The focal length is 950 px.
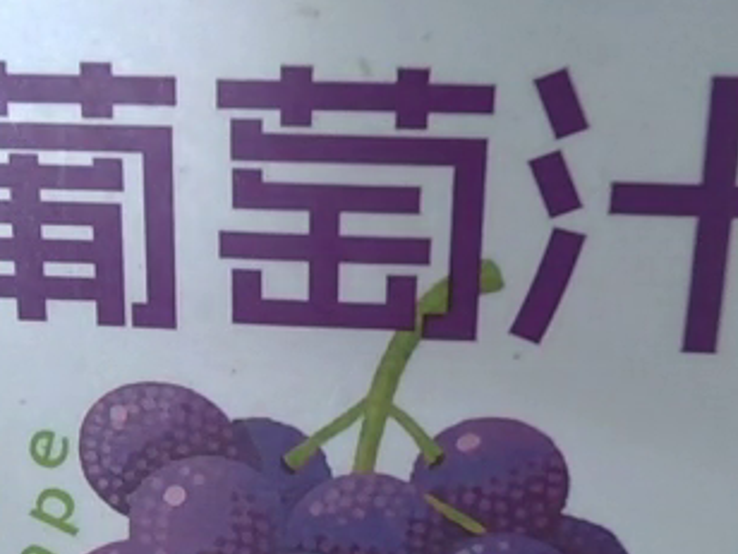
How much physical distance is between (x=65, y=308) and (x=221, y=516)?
1.4 cm

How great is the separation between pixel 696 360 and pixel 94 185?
33mm

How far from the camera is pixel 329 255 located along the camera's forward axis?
49 millimetres

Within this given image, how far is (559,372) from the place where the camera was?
4.9 cm

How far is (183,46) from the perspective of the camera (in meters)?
0.049

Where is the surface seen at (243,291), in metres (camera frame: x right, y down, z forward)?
(-0.007, 0.001, 0.050)

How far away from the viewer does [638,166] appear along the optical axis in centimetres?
4.8

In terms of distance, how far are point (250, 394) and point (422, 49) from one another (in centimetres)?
2.0

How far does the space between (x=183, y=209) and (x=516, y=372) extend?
0.019 metres

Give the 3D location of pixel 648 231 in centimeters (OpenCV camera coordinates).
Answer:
(1.4, -0.2, 4.8)

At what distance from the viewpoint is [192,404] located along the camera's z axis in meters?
0.050

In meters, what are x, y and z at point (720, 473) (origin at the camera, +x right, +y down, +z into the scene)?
(0.018, 0.010, 0.049)

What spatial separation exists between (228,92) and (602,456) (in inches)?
1.07

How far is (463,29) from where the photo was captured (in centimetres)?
4.8

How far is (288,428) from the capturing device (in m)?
0.050

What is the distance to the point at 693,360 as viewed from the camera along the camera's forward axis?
0.049 metres

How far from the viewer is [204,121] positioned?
0.049m
